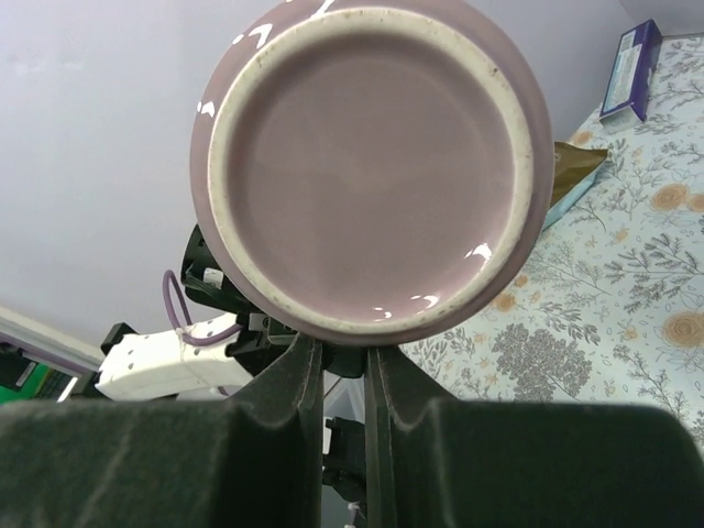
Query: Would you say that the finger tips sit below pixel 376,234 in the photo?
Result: yes
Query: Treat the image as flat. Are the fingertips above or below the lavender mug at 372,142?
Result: below
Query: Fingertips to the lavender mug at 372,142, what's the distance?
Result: 3.0 in
